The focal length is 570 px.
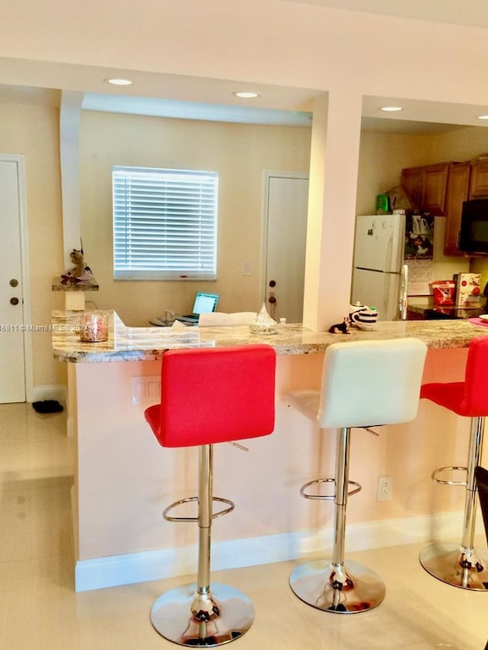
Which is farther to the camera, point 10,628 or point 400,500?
point 400,500

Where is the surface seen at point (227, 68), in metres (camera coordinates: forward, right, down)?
(2.28, -0.06, -1.02)

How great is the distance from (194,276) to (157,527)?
121 inches

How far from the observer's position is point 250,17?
228 cm

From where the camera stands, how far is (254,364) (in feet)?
6.56

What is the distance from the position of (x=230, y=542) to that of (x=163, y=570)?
32 centimetres

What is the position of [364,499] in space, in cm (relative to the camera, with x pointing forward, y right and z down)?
(281, 59, 86)

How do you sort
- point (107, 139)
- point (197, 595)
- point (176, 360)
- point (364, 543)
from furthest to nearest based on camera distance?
1. point (107, 139)
2. point (364, 543)
3. point (197, 595)
4. point (176, 360)

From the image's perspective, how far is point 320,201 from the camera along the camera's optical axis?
2573 millimetres

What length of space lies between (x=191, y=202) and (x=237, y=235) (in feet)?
1.70

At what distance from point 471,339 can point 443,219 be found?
116 inches

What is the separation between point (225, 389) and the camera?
6.49 feet

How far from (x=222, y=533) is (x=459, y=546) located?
1.21 m

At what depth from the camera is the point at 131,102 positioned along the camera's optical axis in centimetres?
446

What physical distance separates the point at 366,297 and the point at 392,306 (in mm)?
407

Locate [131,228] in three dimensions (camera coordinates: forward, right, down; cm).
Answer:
(507, -99, -85)

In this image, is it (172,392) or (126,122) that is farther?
(126,122)

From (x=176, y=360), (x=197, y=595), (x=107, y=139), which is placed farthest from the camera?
(x=107, y=139)

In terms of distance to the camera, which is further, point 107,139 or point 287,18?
point 107,139

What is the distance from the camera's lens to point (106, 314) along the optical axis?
275 centimetres

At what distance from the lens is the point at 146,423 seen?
242 cm

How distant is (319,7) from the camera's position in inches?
92.4

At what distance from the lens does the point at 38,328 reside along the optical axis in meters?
4.85
